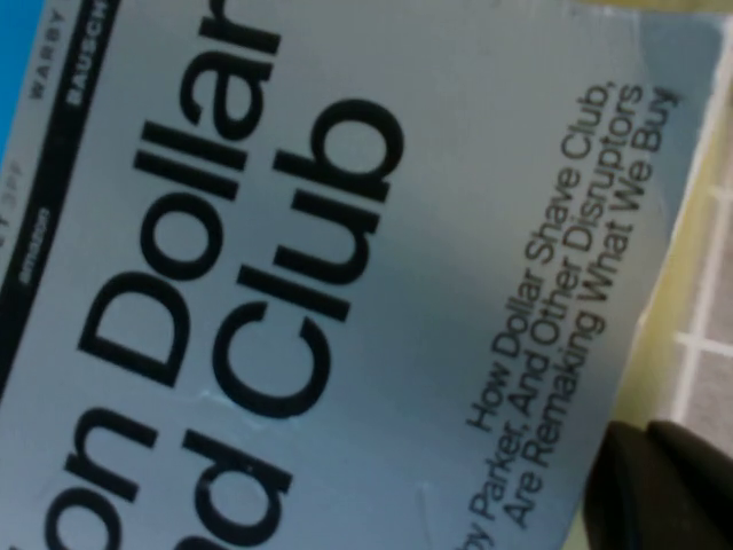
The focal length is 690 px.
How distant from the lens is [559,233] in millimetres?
124

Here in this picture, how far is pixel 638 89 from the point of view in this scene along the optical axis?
0.399ft

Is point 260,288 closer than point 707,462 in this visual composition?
No

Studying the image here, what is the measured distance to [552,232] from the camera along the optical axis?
124mm

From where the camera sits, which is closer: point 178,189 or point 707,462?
point 707,462

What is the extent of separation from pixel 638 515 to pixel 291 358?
7.2 cm

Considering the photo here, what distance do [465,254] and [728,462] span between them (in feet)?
0.175

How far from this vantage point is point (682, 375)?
0.195 metres

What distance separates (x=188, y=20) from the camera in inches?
5.78

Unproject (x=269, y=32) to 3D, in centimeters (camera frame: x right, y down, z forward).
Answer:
(-1.9, -5.2, 14.1)

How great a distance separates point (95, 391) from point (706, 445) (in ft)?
0.391

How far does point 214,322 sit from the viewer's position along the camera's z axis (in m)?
0.143

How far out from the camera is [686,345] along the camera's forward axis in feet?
0.641

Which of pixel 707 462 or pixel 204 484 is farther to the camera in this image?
pixel 204 484

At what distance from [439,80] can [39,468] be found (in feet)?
0.389

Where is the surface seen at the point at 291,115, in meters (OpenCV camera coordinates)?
(-0.015, -0.035, 0.139)

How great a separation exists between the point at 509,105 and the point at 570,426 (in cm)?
5.8

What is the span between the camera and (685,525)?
0.274 feet

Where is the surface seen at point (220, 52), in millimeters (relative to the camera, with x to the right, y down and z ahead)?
(-30, -49, 145)

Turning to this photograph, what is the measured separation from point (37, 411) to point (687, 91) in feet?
0.476

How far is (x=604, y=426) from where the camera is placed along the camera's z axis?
0.393ft
